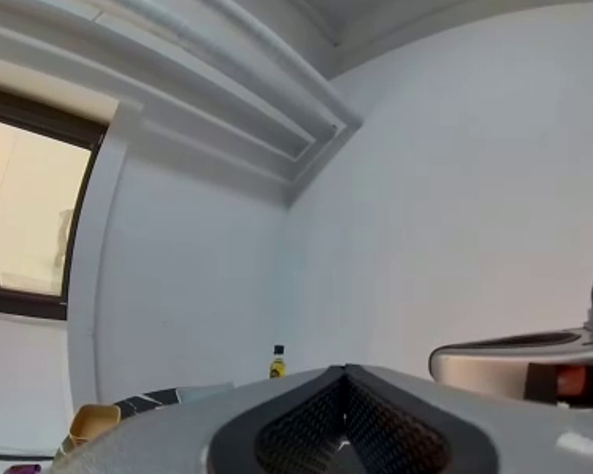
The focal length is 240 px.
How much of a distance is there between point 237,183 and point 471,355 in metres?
1.374

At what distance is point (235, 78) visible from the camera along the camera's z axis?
103.9cm

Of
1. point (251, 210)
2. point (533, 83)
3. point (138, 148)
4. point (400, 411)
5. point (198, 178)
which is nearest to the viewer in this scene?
point (400, 411)

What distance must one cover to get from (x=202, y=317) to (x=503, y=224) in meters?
1.369

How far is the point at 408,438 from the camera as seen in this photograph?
5.2cm

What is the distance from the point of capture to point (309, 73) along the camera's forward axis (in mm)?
970

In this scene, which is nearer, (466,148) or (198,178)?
(466,148)

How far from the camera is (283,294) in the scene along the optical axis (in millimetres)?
1433

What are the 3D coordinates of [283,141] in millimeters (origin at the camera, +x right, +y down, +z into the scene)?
(-102, -630, 1561)

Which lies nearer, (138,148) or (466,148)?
(466,148)

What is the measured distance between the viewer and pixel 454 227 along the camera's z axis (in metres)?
0.773

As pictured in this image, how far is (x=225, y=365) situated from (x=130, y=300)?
1.889ft

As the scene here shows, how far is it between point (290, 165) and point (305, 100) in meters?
0.476

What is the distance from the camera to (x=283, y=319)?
4.564ft

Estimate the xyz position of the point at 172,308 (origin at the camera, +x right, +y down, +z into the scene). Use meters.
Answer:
(-0.587, 0.321, 1.069)

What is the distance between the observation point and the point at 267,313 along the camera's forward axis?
54.91 inches

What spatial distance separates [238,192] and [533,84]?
151.6 centimetres

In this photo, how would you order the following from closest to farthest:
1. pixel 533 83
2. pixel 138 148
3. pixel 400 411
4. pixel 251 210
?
1. pixel 400 411
2. pixel 533 83
3. pixel 138 148
4. pixel 251 210

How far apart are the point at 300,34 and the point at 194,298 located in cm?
196.9

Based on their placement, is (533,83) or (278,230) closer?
(533,83)

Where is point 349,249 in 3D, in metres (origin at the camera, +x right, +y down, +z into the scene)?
(0.253, 0.061, 1.130)

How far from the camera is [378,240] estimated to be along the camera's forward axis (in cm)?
102.0

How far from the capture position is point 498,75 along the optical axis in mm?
708
